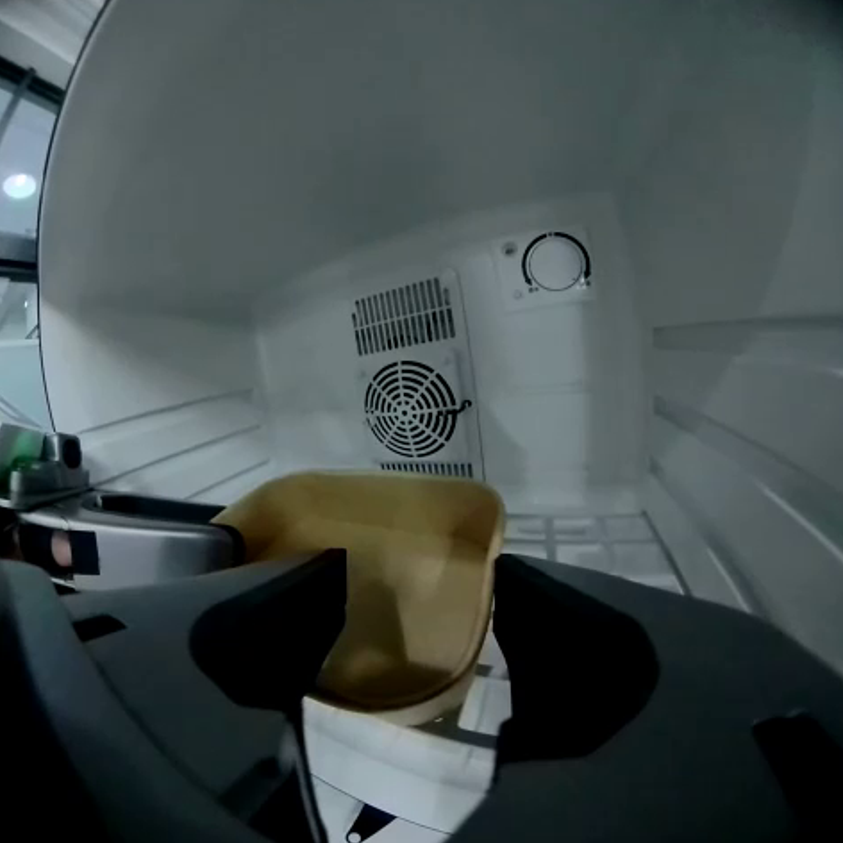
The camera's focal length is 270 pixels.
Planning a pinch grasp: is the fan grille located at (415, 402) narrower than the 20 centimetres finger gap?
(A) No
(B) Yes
(B) Yes
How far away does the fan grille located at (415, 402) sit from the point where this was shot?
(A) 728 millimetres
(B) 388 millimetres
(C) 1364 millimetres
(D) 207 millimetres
(D) 207 millimetres
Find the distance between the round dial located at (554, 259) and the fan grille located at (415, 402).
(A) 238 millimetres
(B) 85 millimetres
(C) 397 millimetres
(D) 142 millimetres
(D) 142 millimetres
